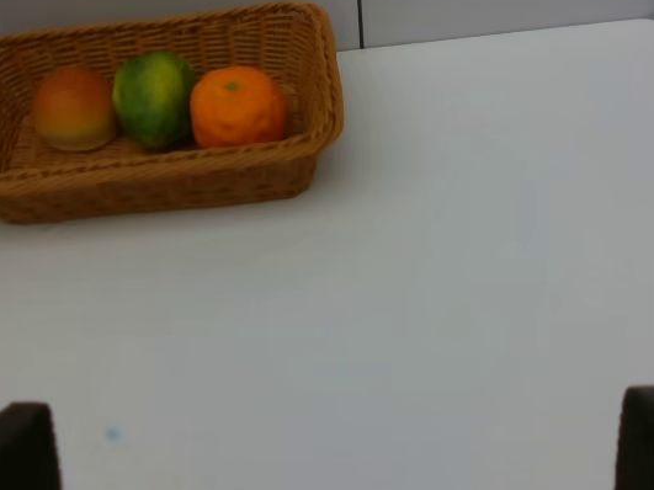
<question>Estimate the camera's range to the spot at pixel x=95, y=166. (Unit: millimeters) Format: JSON</question>
<answer>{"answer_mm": 484}</answer>
<question>In terms of depth, which comes first from the camera: the spot at pixel x=290, y=475 or the spot at pixel x=424, y=81? Format: JSON</question>
<answer>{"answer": "spot at pixel x=290, y=475"}</answer>
<question>Is the spot at pixel x=223, y=457 further back in the scene than the spot at pixel x=556, y=248? Format: JSON</question>
<answer>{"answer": false}</answer>
<question>How far is the spot at pixel x=219, y=118 from where the picture was taken (millimeters)? Format: JSON</question>
<answer>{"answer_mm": 525}</answer>
<question>How far from the spot at pixel x=223, y=457 is the spot at pixel x=290, y=475 (millimeters)? Format: JSON</question>
<answer>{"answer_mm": 39}</answer>
<question>Distance between the spot at pixel x=375, y=180 and the spot at pixel x=95, y=166 please
(Unit: millimeters) Format: JSON</question>
<answer>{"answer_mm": 199}</answer>
